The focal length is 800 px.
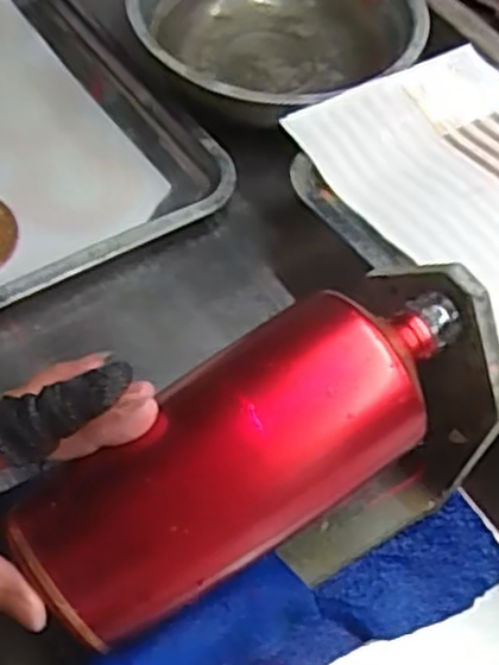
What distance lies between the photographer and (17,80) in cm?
60.6

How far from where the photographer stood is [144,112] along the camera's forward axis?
24.29 inches

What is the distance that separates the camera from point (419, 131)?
0.536m

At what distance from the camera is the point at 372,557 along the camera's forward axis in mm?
405

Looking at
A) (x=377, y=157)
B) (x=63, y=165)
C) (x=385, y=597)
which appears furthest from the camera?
(x=63, y=165)

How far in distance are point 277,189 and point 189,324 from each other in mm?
126

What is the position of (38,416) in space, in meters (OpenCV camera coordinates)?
(-0.079, 0.031, 0.293)

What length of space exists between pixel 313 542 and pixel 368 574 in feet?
0.116

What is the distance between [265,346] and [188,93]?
0.981ft

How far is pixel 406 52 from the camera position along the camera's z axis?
59.4 centimetres

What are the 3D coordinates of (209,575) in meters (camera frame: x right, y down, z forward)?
(-0.016, 0.098, 0.311)

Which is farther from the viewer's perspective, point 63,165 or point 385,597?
point 63,165

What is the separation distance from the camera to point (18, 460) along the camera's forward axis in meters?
0.295

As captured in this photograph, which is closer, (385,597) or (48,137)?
(385,597)

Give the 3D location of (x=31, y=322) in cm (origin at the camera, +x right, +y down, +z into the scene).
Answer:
(-13.4, -0.5, 48.7)

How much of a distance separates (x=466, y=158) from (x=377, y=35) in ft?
0.540

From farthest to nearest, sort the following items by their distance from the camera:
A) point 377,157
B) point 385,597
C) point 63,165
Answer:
1. point 63,165
2. point 377,157
3. point 385,597

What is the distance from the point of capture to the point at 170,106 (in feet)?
1.970

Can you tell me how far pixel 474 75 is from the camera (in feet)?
1.867

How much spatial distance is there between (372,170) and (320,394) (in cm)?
24.7

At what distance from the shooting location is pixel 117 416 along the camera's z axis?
1.000 ft

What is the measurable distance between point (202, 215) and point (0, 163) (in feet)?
0.545
